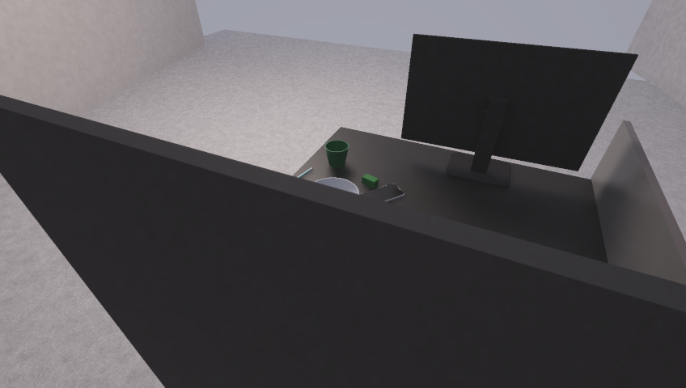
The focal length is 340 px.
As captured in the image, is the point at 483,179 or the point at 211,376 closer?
the point at 211,376

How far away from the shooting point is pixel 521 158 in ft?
3.828

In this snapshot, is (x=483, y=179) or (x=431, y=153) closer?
(x=483, y=179)

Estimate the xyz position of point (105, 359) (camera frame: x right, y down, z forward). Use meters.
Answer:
(-1.048, 0.730, 1.494)

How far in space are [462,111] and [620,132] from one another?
0.486 meters

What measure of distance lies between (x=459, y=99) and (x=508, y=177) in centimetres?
33.2

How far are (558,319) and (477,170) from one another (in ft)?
3.606

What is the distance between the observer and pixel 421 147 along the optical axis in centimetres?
138.8

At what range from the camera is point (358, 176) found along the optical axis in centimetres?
122.7

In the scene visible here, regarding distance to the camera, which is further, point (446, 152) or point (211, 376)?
point (446, 152)

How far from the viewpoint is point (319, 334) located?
1.129 ft

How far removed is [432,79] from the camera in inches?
44.38

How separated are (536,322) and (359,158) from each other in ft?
3.737

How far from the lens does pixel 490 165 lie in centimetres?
126.5

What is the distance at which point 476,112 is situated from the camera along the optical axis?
3.727 ft

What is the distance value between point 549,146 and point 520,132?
4.03 inches

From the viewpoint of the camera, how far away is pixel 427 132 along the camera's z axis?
1243mm

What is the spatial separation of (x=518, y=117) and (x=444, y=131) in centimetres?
23.7

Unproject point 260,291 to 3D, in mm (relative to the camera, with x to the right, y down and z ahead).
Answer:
(-84, 99, 345)

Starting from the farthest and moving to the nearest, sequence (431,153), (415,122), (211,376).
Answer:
(431,153) → (415,122) → (211,376)

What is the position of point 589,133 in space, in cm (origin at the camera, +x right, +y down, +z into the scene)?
(75.9, -18.6, 104.3)

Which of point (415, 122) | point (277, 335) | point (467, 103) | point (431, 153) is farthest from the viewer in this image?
point (431, 153)

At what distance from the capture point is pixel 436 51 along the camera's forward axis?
1072 mm
